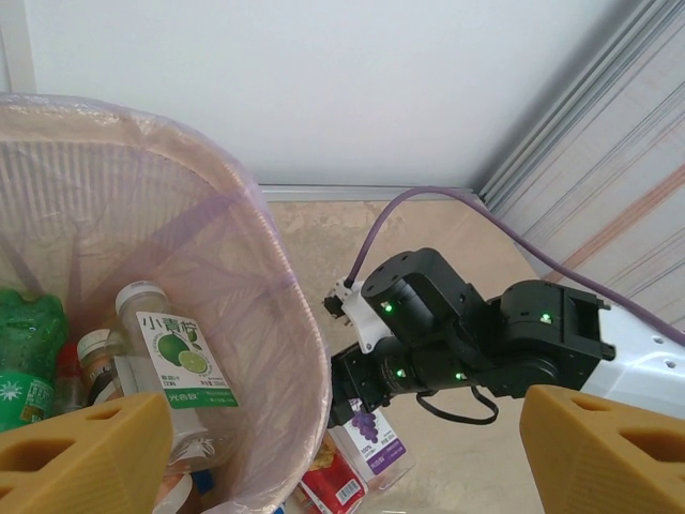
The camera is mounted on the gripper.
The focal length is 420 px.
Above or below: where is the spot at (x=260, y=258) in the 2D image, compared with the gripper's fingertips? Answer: Above.
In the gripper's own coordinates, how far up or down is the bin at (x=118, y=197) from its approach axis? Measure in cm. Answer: 2.3 down
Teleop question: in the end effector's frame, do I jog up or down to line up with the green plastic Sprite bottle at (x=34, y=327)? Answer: down
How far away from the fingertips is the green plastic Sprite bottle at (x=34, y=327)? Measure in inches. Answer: 11.7
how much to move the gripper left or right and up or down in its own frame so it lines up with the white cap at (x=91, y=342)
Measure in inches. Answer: 7.7 to the left / 5.2 down
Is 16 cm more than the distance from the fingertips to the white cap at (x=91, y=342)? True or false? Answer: False.
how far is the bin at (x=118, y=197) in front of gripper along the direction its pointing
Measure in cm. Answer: 21.8
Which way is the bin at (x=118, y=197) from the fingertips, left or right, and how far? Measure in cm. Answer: 16.2 to the left
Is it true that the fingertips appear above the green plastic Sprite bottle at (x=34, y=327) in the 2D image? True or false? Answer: False.
